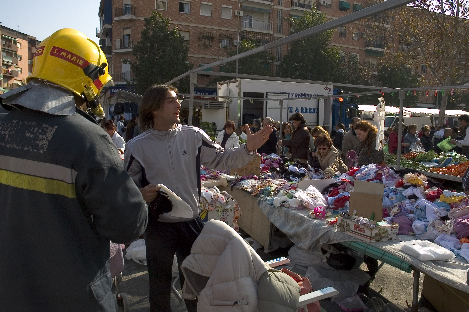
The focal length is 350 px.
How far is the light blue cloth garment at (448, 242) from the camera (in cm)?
293.9
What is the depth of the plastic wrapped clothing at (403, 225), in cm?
328.3
